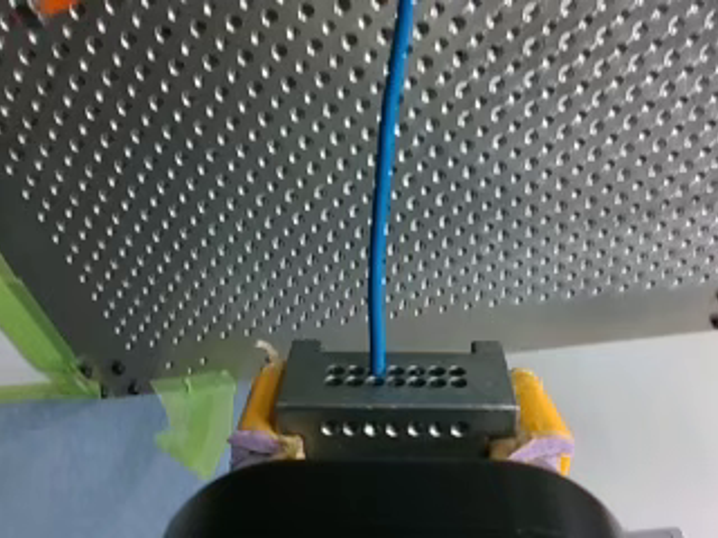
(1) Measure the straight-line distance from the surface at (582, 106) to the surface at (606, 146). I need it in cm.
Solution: approximately 3.7 centimetres
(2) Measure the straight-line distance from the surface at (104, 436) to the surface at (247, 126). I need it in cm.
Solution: approximately 43.8 centimetres
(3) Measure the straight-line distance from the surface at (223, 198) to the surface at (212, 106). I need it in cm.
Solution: approximately 6.8 centimetres
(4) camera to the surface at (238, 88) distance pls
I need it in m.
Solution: approximately 0.402 metres
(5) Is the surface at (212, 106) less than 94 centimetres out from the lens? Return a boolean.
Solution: true
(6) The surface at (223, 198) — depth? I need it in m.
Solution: approximately 0.459 metres
